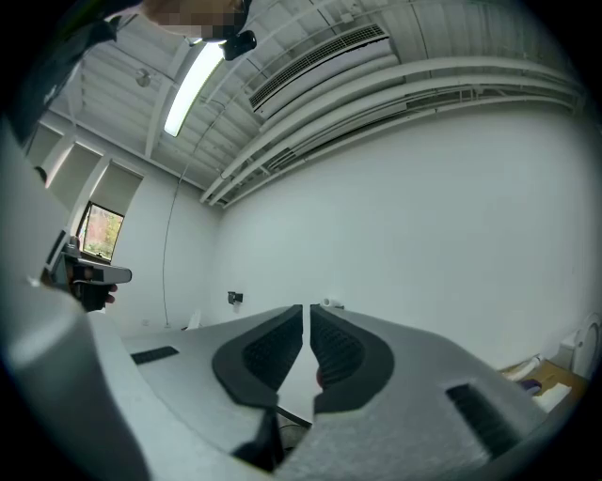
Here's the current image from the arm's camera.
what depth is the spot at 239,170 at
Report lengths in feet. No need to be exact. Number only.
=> 6
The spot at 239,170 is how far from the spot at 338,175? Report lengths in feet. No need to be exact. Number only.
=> 4
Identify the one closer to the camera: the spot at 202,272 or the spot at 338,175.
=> spot at 338,175
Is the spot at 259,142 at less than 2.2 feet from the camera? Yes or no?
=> no
